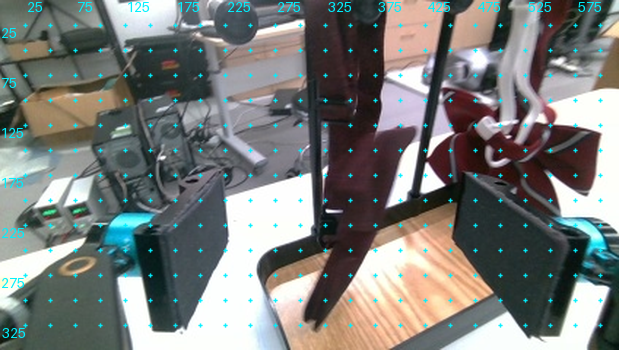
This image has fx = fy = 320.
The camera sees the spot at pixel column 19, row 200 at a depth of 5.1 feet.
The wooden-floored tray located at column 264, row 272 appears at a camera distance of 0.7 feet.
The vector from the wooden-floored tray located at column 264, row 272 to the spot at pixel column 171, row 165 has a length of 4.7 feet.
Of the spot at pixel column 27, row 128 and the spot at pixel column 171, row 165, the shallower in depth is the spot at pixel column 171, row 165.
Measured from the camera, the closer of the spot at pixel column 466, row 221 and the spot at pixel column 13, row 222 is the spot at pixel column 466, row 221.
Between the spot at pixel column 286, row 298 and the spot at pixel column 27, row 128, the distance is 9.5 feet.
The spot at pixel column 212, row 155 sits 5.8 feet from the camera.
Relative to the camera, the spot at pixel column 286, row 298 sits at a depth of 0.7 feet.
